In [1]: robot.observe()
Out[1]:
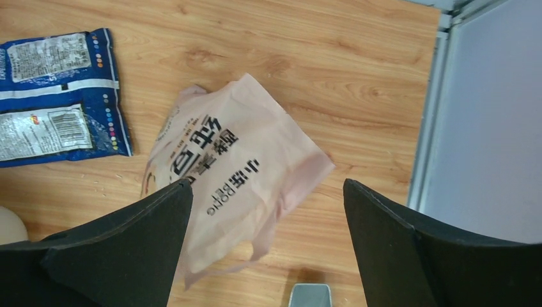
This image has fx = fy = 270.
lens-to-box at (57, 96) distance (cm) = 35.3
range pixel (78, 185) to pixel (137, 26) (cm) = 24.6
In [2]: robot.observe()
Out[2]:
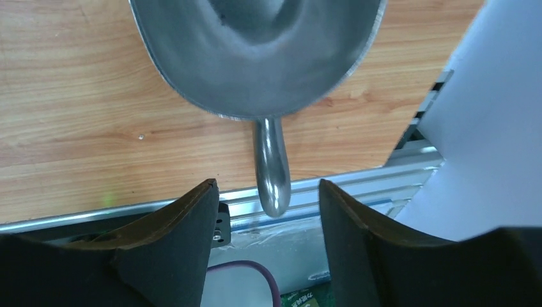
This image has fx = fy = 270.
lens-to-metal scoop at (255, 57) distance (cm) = 12.0
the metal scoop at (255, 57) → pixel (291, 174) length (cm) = 12.8
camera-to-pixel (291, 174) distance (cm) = 23.0
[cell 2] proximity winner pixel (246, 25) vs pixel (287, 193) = pixel (246, 25)
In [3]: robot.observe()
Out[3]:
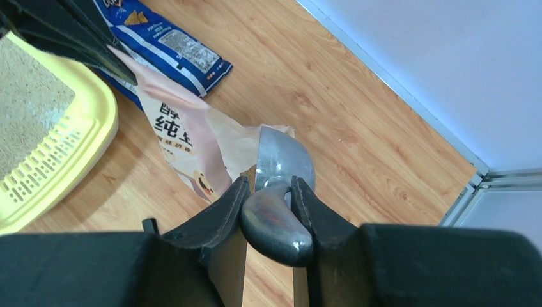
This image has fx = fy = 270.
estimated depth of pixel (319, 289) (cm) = 6.1
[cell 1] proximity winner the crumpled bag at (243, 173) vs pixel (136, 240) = pixel (136, 240)
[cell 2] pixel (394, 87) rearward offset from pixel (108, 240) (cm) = 11.4
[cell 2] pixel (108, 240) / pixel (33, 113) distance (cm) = 10.9
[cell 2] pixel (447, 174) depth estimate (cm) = 27.4
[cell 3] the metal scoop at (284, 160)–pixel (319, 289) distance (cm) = 11.4
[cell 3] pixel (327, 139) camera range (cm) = 53.2
